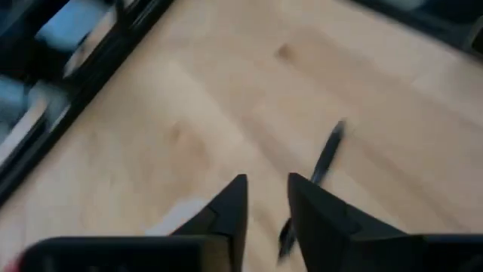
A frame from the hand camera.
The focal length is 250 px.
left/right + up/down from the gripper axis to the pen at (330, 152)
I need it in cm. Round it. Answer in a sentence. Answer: Move 7 cm to the right and 4 cm down.
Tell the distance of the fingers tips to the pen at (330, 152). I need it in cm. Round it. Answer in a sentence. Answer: That's about 15 cm.
